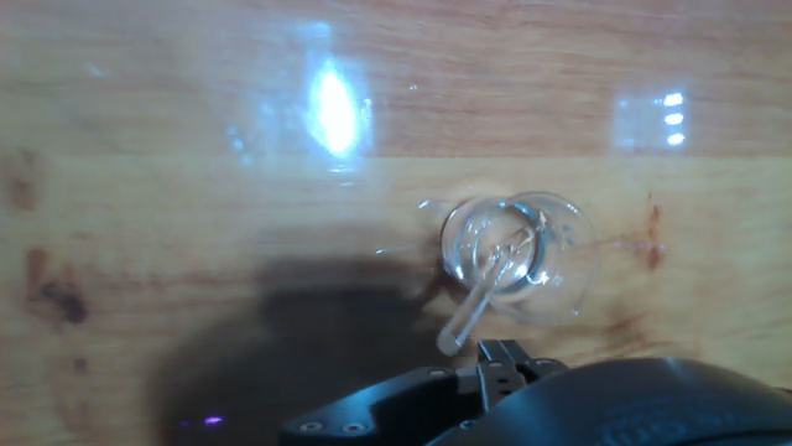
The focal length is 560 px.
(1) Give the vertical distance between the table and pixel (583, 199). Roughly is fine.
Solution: 0 inches
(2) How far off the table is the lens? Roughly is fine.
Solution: 16 inches
